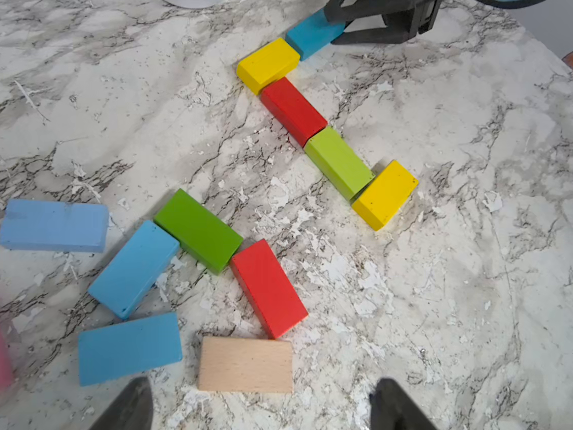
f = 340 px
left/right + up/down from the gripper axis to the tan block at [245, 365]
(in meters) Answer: left by 0.009, down by 0.098
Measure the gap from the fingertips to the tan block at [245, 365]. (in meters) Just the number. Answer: 0.131
